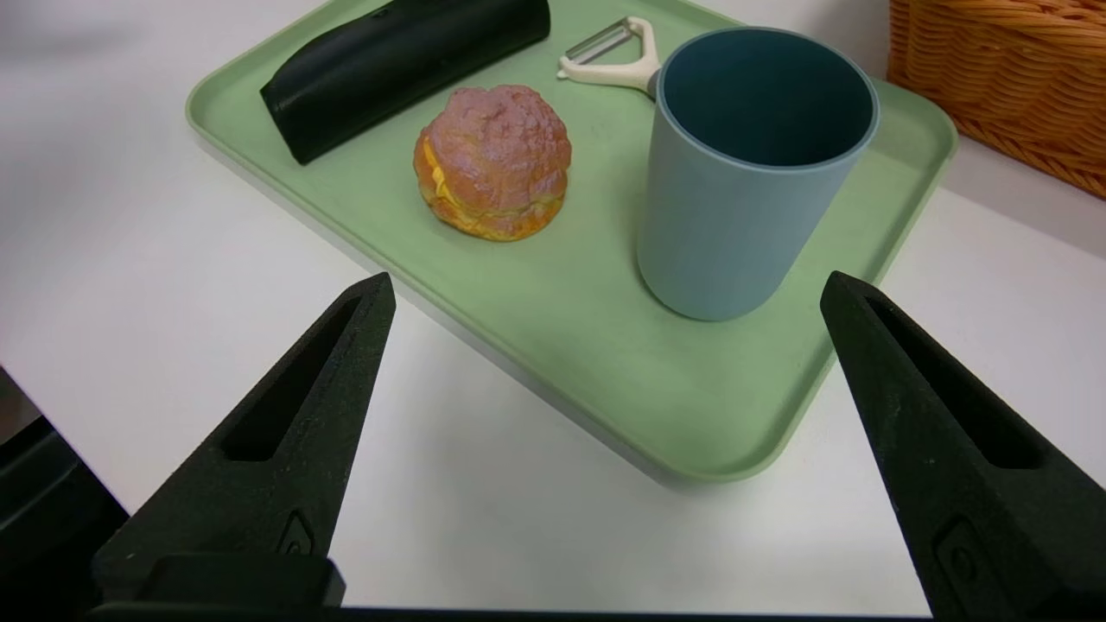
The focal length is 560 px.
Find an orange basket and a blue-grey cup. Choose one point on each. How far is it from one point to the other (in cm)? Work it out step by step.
Orange basket: pixel (1000, 57), depth ≈ 26.6 cm
Blue-grey cup: pixel (765, 119), depth ≈ 22.5 cm
Gap in the image plane ≈ 13.5 cm
Depth gap = 26.6 - 22.5 = 4.1 cm
Straight-line distance = sqrt(gap in the image plane^2 + depth gap^2) = sqrt(13.5^2 + 4.1^2) = 14.1 cm
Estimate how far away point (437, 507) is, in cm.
22.2
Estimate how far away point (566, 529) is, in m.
0.217
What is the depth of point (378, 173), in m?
0.311
